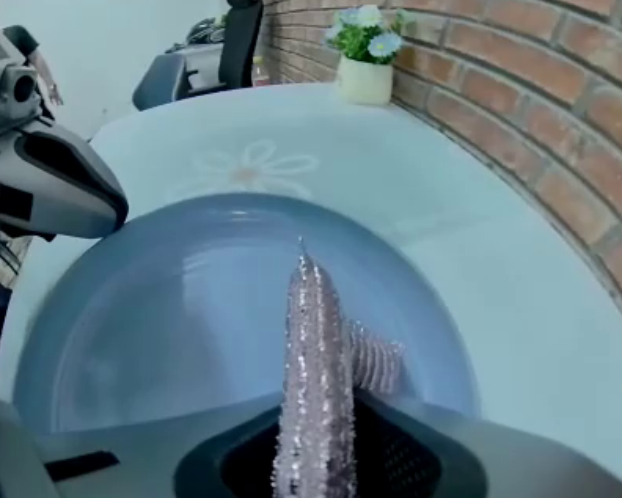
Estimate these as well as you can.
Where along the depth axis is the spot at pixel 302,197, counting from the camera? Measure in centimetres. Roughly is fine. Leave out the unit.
22
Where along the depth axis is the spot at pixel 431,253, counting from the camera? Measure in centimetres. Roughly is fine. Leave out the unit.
17
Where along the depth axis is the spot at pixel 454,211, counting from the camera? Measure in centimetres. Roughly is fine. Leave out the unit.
21
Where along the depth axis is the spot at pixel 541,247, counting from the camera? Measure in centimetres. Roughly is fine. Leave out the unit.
19
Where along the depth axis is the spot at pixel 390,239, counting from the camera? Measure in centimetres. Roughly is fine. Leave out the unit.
18
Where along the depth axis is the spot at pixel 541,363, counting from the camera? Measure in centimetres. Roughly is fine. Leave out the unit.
11
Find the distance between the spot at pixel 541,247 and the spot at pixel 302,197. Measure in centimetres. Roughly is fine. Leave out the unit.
25
